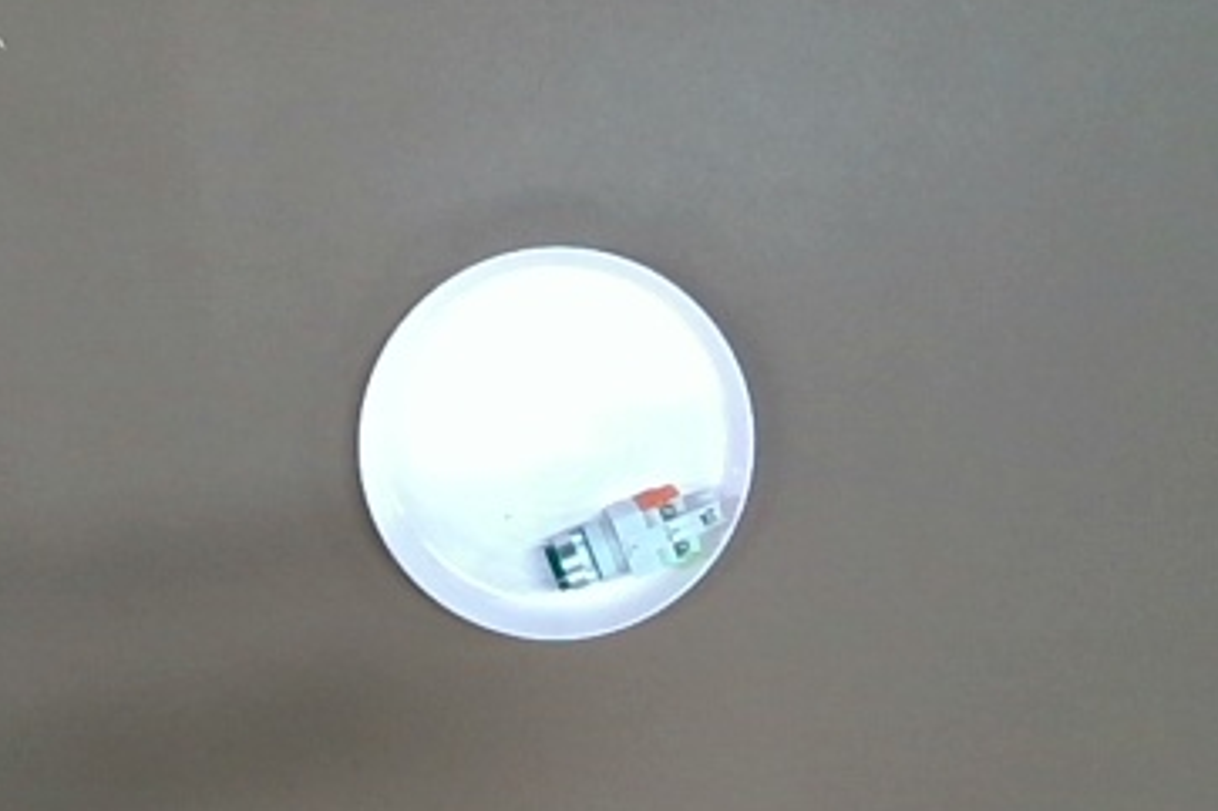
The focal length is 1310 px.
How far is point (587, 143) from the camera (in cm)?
60.6
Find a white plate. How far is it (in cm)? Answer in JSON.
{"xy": [519, 418], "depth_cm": 62.2}
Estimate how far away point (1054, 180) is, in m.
0.606
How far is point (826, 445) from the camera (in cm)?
62.4
